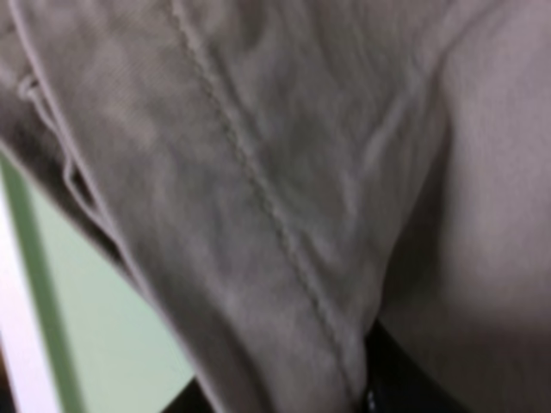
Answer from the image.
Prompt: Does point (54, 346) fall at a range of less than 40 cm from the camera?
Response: Yes.

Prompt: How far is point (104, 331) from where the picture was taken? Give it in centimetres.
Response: Around 26.0 cm.

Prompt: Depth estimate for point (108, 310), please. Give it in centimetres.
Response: Around 25.8 cm.

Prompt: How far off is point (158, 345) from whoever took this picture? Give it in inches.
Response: Around 9.9 in.

